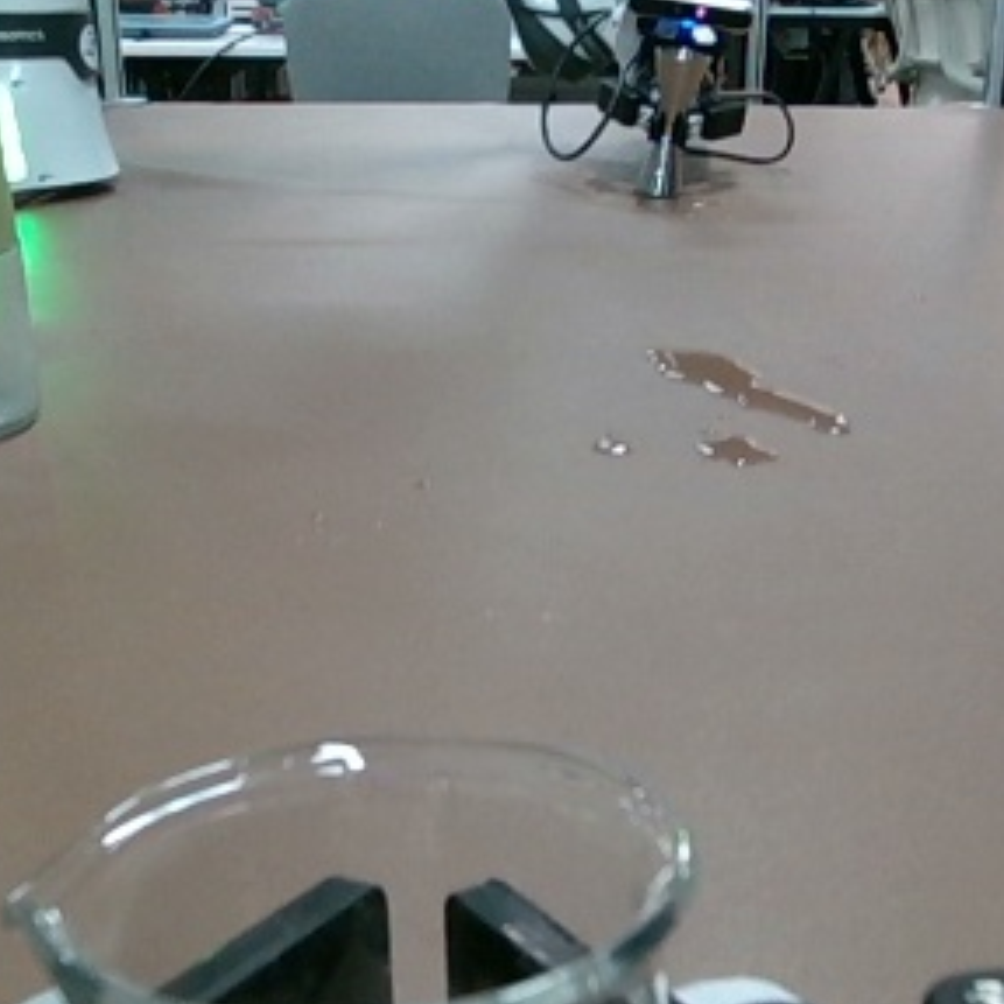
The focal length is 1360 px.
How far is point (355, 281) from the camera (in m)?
0.87
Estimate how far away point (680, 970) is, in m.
0.30
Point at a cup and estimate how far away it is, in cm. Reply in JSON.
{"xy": [355, 967], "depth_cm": 14.0}
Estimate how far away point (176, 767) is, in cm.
37.3
